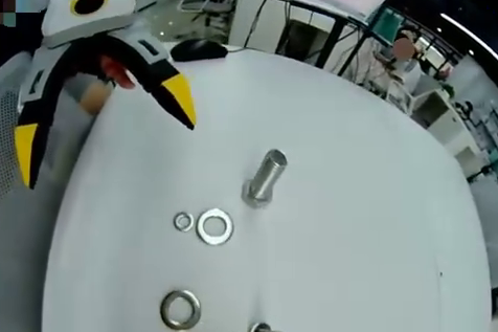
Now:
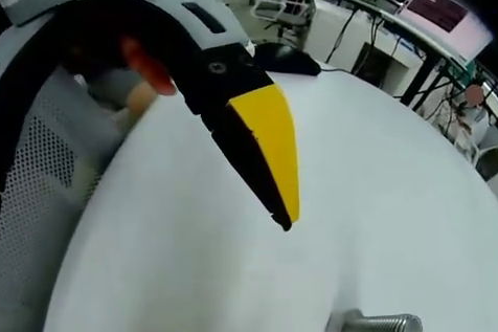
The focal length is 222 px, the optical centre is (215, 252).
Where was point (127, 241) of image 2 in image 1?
[108, 173]
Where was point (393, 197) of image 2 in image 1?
[286, 122]
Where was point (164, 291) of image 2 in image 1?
[136, 192]
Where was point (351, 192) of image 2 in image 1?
[249, 123]
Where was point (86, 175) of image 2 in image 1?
[73, 145]
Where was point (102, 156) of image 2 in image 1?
[82, 133]
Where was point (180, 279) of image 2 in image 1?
[145, 183]
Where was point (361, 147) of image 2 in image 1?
[258, 97]
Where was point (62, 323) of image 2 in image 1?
[67, 236]
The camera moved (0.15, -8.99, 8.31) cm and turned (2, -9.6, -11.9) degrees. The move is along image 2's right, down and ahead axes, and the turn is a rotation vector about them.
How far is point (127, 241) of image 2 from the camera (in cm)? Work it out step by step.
Match in image 1: (108, 173)
Lens distortion: too large to triangulate
Depth by eye ≈ 14.7 cm
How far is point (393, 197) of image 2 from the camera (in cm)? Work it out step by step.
Match in image 1: (286, 122)
Lens distortion: too large to triangulate
Depth by eye ≈ 16.1 cm
